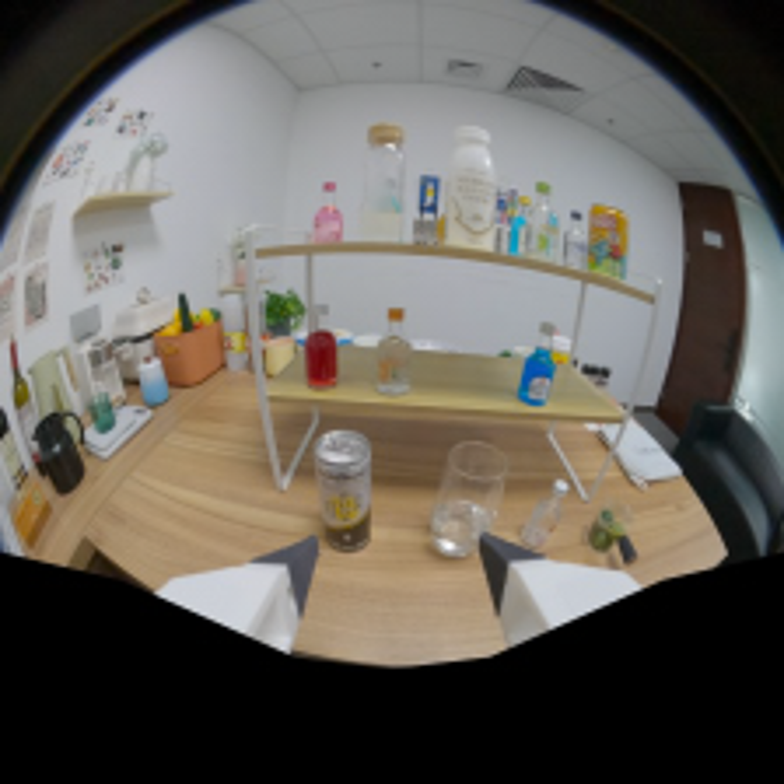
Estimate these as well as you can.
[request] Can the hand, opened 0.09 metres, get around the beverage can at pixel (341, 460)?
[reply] Yes.
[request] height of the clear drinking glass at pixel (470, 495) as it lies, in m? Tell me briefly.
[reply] It's 0.134 metres tall.
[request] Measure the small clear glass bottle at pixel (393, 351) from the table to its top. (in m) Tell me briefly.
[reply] Its top is 0.247 metres up.
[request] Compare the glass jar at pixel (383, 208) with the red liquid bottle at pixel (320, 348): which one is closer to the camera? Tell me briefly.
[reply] The closer one is the glass jar.
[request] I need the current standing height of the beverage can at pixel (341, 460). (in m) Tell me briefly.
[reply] Its top is 0.148 metres up.
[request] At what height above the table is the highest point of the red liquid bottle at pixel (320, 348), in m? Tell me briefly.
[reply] Its top is 0.223 metres up.
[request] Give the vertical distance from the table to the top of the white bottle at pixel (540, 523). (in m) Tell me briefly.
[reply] Its top is 0.097 metres up.
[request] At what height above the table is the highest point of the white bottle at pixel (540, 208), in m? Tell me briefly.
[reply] Its top is 0.420 metres up.
